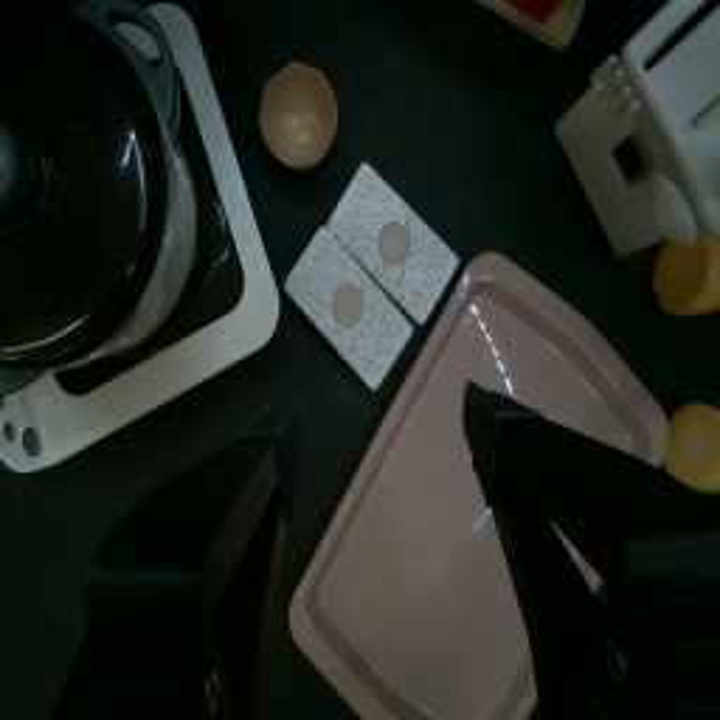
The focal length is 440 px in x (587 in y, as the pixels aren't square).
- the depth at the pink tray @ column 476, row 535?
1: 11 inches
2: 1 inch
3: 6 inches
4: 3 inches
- 1: 11 inches
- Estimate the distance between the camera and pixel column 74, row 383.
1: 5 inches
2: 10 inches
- 2: 10 inches
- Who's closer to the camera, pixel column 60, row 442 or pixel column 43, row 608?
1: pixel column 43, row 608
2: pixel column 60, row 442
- 2: pixel column 60, row 442
